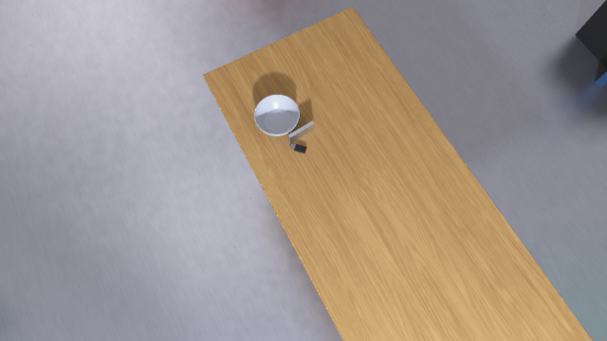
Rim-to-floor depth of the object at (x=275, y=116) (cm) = 3.7
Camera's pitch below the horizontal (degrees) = 70
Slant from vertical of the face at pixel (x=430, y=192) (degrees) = 90
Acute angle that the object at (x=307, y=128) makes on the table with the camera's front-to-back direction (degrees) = 60
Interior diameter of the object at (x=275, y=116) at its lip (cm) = 11.8
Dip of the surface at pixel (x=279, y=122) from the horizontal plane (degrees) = 0
